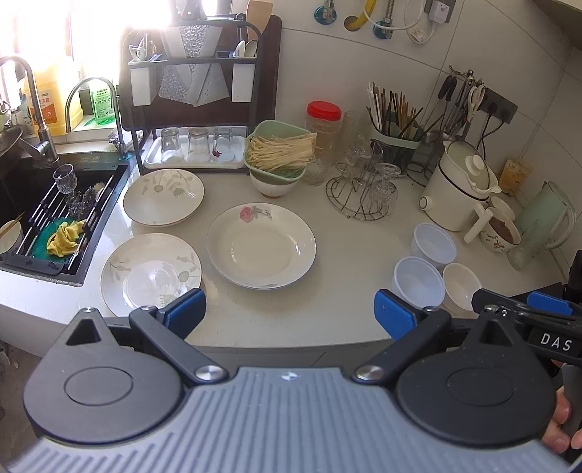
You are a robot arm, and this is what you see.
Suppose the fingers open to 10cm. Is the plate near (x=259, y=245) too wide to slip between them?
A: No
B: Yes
B
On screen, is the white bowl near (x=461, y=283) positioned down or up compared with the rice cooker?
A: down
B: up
A
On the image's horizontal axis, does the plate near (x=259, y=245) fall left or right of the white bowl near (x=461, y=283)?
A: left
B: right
A
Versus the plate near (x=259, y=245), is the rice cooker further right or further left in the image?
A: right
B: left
A
